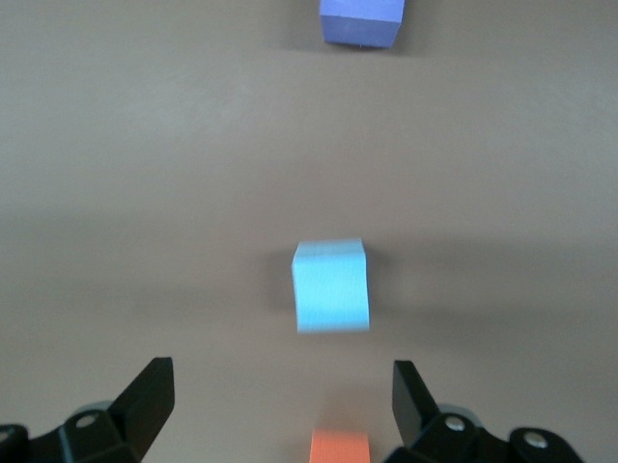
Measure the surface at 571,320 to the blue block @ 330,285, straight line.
24.1 cm
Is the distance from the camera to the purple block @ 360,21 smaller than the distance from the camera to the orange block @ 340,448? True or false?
true
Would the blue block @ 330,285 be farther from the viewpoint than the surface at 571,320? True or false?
false
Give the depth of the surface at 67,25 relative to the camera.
33.5 cm
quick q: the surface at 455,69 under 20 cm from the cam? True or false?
false
